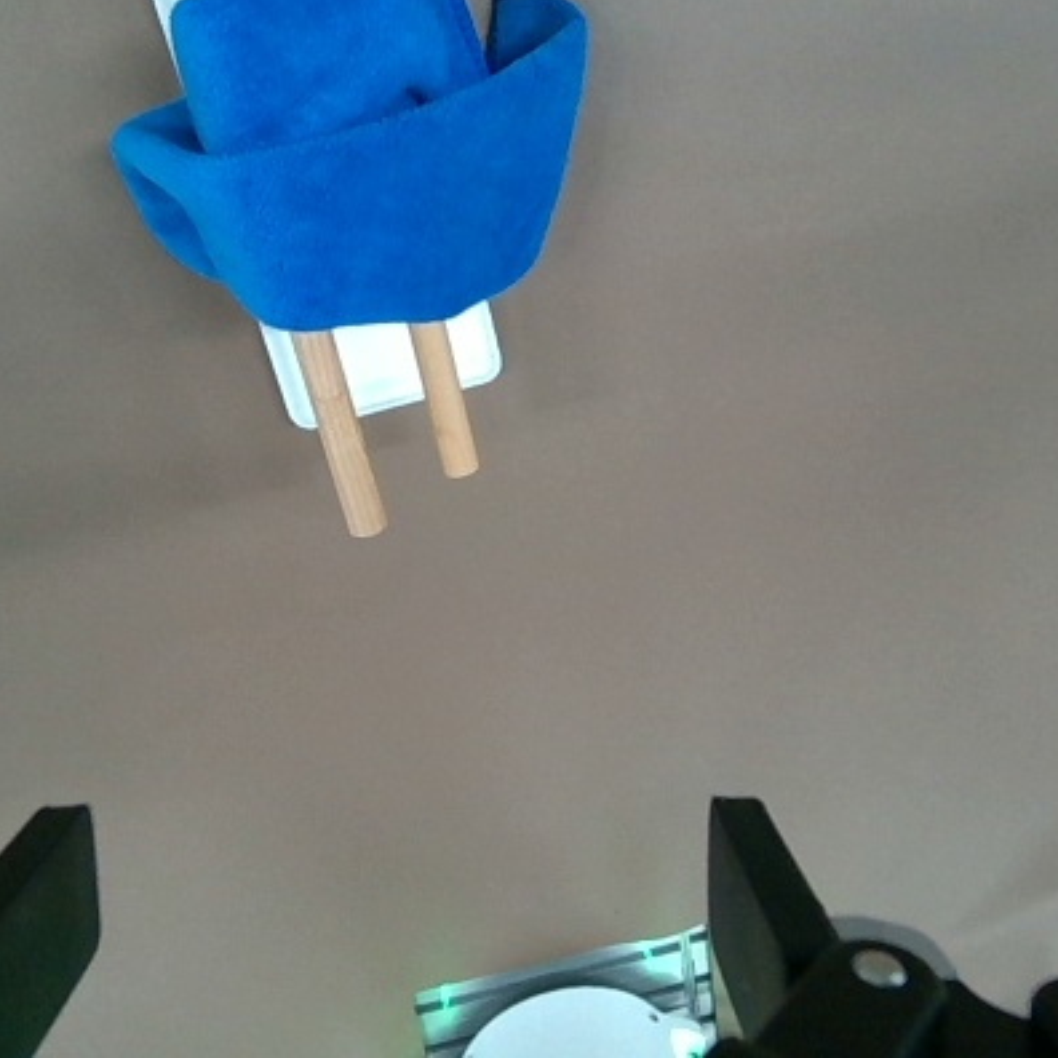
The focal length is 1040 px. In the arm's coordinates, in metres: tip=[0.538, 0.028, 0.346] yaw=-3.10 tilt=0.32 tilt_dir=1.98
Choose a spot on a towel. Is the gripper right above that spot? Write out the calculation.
Towel: pixel (348, 148)
Spot straight below the gripper: (361, 285)
Error right in the picture: about -0.002 m
Error up in the picture: about 0.079 m
Picture right, in the arm's axes = (cos(yaw), sin(yaw)) = (cos(-3.10), sin(-3.10)) = (-0.999, -0.042)
Picture up, in the arm's axes = (-sin(yaw), cos(yaw)) = (0.042, -0.999)
Move = error right * picture right + error up * picture up = -0.002 * (-0.999, -0.042) + 0.079 * (0.042, -0.999) = (0.005, -0.079) m
Goal = tip + move = (0.538, 0.028) + (0.005, -0.079) = (0.543, -0.051) m
Distance to move = sqrt(0.005^2 + (-0.079)^2) = 0.079 m
Lined up (within 0.02 m)? 0.079 >= 0.02, so no
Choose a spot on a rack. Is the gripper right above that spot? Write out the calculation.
Rack: pixel (332, 396)
Spot straight below the gripper: (361, 285)
Error right in the picture: about -0.013 m
Error up in the picture: about -0.007 m
Picture right, in the arm's axes = (cos(yaw), sin(yaw)) = (cos(-3.10), sin(-3.10)) = (-0.999, -0.042)
Picture up, in the arm's axes = (-sin(yaw), cos(yaw)) = (0.042, -0.999)
Move = error right * picture right + error up * picture up = -0.013 * (-0.999, -0.042) + (-0.007) * (0.042, -0.999) = (0.013, 0.008) m
Goal = tip + move = (0.538, 0.028) + (0.013, 0.008) = (0.551, 0.036) m
Distance to move = sqrt(0.013^2 + 0.008^2) = 0.015 m
Lined up (within 0.02 m)? 0.015 < 0.02, so yes
